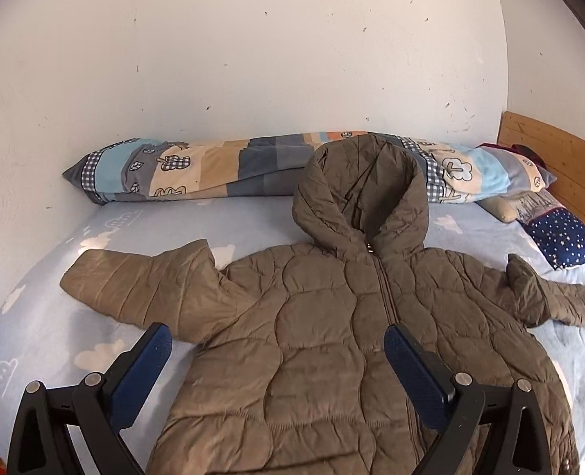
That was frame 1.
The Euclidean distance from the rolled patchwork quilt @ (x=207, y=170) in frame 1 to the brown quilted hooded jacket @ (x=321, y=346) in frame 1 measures 60.7 centimeters.
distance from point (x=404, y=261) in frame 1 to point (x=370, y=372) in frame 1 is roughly 23.4 centimeters
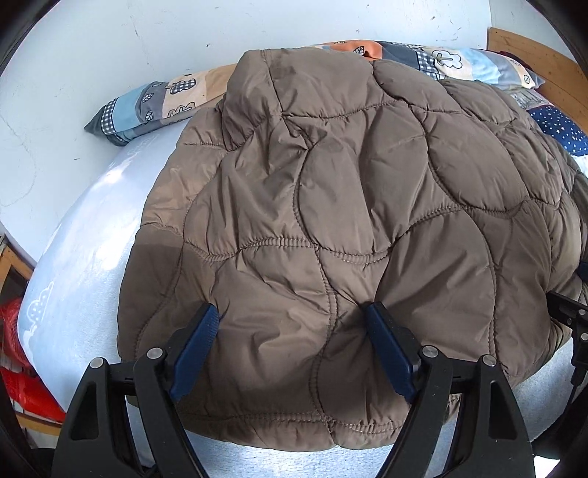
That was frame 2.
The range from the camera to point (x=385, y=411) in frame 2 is 7.5 centimeters.
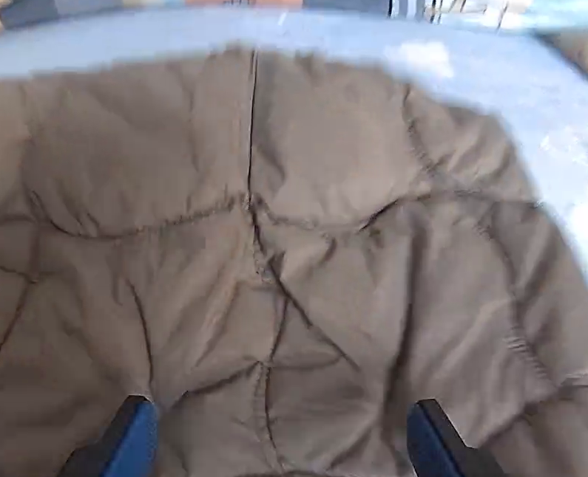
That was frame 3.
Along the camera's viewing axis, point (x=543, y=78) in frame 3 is 50.7 centimeters out.
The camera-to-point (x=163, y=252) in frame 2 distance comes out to 12.9 centimeters.
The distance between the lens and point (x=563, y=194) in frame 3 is 32.9 centimeters.
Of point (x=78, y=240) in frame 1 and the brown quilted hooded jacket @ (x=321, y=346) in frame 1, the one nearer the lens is the brown quilted hooded jacket @ (x=321, y=346) in frame 1.
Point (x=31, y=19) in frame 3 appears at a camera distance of 56.3 centimeters.
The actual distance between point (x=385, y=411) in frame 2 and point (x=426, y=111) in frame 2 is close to 18.1 centimeters.
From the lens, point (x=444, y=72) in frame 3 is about 47.9 centimeters away.
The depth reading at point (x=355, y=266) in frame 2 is 10.9 centimeters.
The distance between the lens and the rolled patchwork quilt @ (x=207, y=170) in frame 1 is 69.7 centimeters.
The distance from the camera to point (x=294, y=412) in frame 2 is 8.4 centimeters.
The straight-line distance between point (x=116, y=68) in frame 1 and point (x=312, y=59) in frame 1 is 88.5 centimeters.
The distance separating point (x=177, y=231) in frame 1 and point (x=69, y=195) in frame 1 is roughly 50.0 centimeters.
